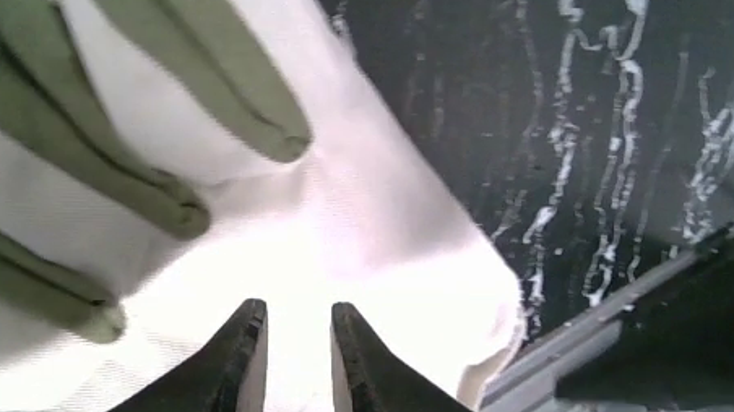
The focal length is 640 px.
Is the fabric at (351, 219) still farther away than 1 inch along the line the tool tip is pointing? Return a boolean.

True

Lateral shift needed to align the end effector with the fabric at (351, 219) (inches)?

right by 0.6

